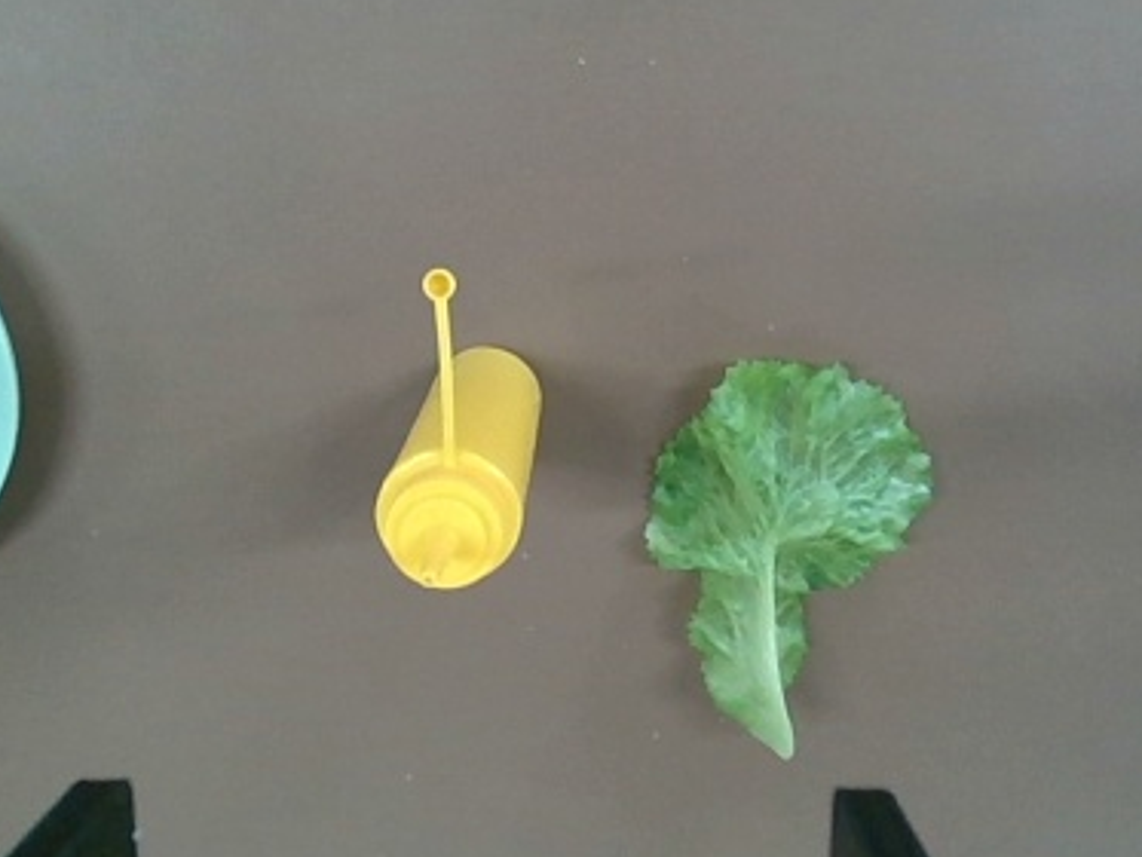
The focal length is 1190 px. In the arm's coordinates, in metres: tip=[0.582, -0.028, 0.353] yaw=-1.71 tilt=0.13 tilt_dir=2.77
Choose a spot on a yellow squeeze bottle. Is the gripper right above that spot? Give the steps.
Yellow squeeze bottle: at (454, 488)
Going straight down, the gripper lands at: (565, 325)
Error right in the image ≈ -0.031 m
Error up in the image ≈ -0.023 m
Image right, in the arm's axes = (cos(yaw), sin(yaw)) = (cos(-1.71), sin(-1.71)) = (-0.139, -0.990)
Image up, in the arm's axes = (-sin(yaw), cos(yaw)) = (0.990, -0.139)
Move = error right · image right + error up · image up = -0.031 · (-0.139, -0.990) + (-0.023) · (0.990, -0.139) = (-0.018, 0.034) m
New position = tip + move = (0.582, -0.028) + (-0.018, 0.034) = (0.564, 0.006) m
Distance to move = √((-0.018)² + 0.034²) = 0.038 m
Lined up (within 0.02 m)? 0.038 ≥ 0.02, so no
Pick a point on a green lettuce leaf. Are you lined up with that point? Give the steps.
Green lettuce leaf: at (794, 485)
Going straight down, the gripper lands at: (565, 325)
Error right in the image ≈ 0.097 m
Error up in the image ≈ -0.067 m
Image right, in the arm's axes = (cos(yaw), sin(yaw)) = (cos(-1.71), sin(-1.71)) = (-0.139, -0.990)
Image up, in the arm's axes = (-sin(yaw), cos(yaw)) = (0.990, -0.139)
Move = error right · image right + error up · image up = 0.097 · (-0.139, -0.990) + (-0.067) · (0.990, -0.139) = (-0.080, -0.087) m
New position = tip + move = (0.582, -0.028) + (-0.080, -0.087) = (0.502, -0.115) m
Distance to move = √((-0.080)² + (-0.087)²) = 0.118 m
Lined up (within 0.02 m)? 0.118 ≥ 0.02, so no
